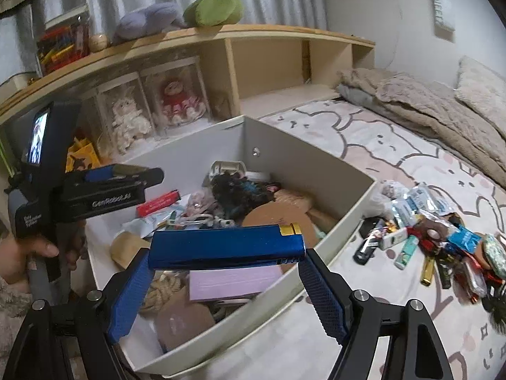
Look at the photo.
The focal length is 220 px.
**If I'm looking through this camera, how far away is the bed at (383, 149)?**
48.4 centimeters

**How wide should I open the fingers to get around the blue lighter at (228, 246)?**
2.1 centimeters

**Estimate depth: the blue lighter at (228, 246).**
10.5 centimeters

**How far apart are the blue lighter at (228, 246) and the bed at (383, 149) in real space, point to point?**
59.9 centimeters

